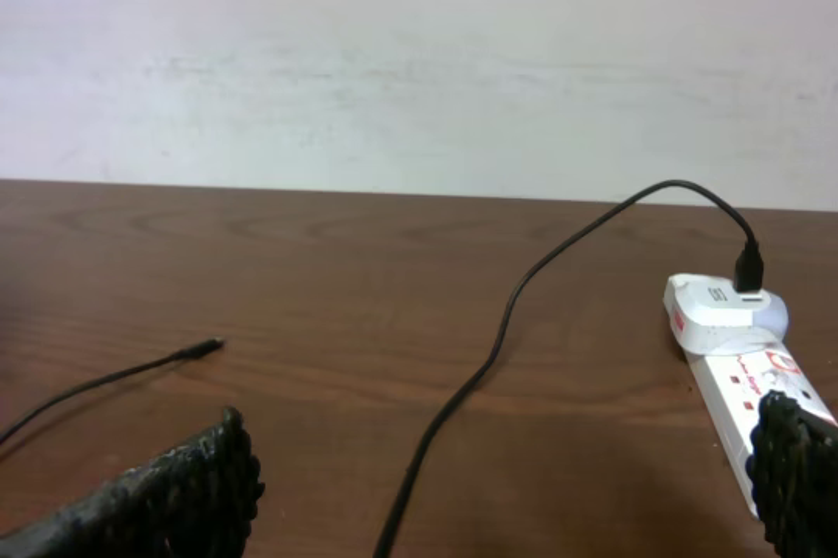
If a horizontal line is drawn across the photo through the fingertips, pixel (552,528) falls below it.
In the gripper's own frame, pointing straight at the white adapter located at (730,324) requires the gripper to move down.
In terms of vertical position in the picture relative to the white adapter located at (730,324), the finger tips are further down.
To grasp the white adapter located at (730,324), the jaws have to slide right.
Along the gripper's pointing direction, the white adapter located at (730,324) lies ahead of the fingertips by 0.210 m.
